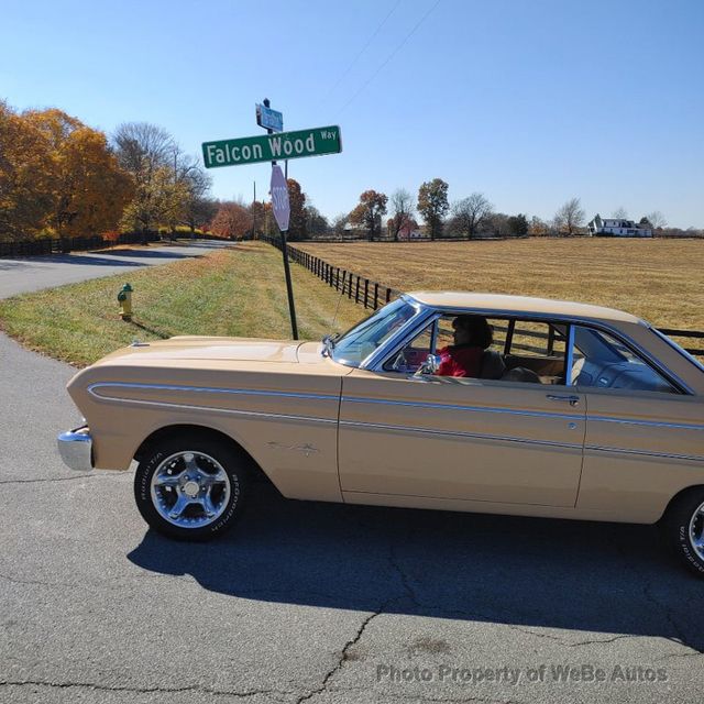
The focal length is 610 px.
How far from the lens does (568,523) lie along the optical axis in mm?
4453

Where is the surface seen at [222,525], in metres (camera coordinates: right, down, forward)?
(-0.79, 1.06, 3.74)

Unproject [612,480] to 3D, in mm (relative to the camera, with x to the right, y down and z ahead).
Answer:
(1528, 753, 3604)

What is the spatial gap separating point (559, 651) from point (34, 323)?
1099 cm

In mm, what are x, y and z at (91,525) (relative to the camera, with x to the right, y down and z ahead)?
(-1653, 1101, 3898)

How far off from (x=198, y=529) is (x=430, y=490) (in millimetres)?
1434

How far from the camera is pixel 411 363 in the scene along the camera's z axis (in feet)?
13.8

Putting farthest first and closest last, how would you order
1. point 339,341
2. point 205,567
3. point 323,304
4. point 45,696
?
point 323,304, point 339,341, point 205,567, point 45,696

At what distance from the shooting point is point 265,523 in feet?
13.5

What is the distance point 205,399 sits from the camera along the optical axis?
3.67 m

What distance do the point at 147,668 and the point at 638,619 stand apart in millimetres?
2499

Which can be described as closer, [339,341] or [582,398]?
[582,398]

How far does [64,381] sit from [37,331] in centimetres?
354

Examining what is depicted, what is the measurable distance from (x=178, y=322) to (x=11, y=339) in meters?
3.97

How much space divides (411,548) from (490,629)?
2.84ft

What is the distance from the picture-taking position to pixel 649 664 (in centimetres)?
291

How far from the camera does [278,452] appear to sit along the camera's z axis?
3654 millimetres

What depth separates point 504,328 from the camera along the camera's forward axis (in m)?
5.80

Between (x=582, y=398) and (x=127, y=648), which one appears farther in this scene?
(x=582, y=398)

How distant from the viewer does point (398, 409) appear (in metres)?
3.58

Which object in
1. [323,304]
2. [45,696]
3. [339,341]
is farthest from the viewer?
[323,304]

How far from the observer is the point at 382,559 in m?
3.72

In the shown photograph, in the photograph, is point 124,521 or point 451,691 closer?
point 451,691
